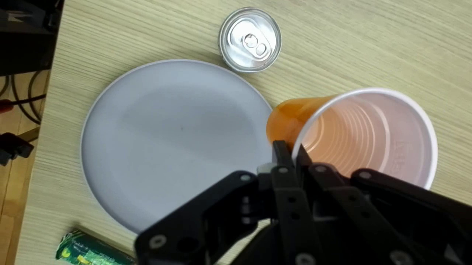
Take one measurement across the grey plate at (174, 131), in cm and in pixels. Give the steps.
Real span ≈ 24.8 cm
Edges: (85, 177), (254, 88)
Span in pixels = √((254 - 85)² + (177 - 88)²) = 191 px
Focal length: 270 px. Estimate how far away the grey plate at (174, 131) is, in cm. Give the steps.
Distance from the camera = focal length × real span / span in pixels = 270 × 24.8 / 191 = 35.1 cm
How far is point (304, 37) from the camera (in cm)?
33.5
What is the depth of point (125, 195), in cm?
37.4
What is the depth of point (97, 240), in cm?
39.3
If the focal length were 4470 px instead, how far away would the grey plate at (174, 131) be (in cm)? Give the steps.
Distance from the camera = focal length × real span / span in pixels = 4470 × 24.8 / 191 = 580.4 cm
